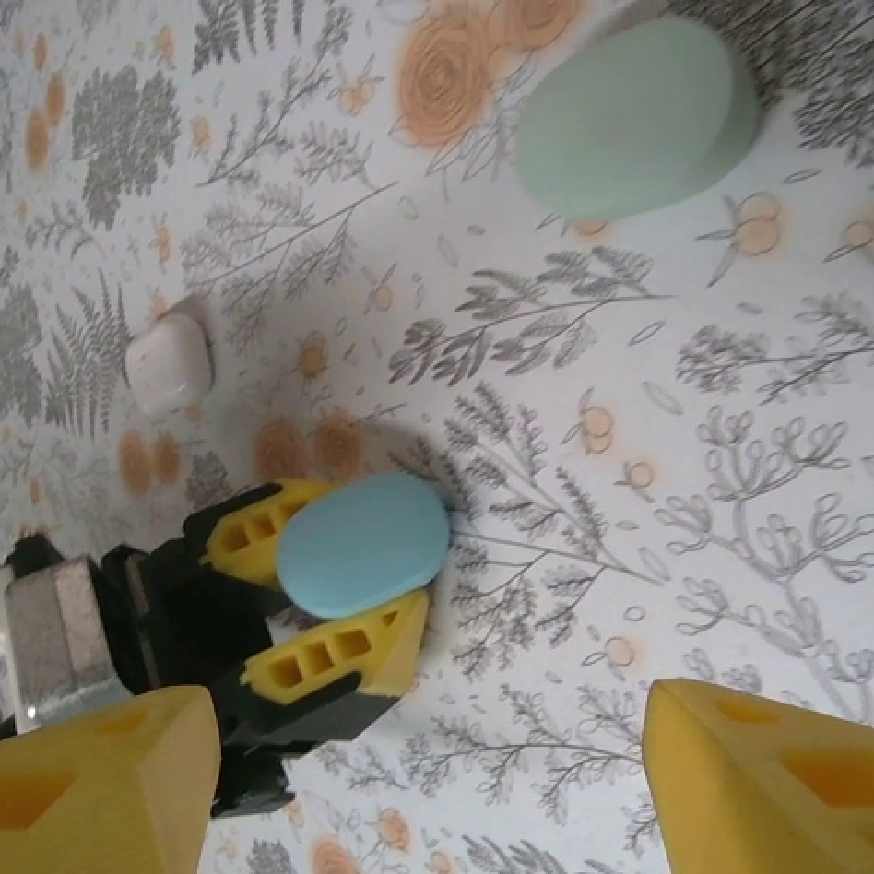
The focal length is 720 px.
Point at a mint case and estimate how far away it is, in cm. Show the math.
Location: (638, 115)
Edge pixels: (516, 153), (755, 85)
Size in the image = sqrt((755 - 516)**2 + (153 - 85)**2) = 248 px
True size ~ 6.0 cm
Depth = focal length * true size / size in the image = 720 * 6.0 / 248 = 17.4 cm
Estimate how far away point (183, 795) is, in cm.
8.3
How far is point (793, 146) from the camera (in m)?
0.17
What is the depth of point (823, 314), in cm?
17.0
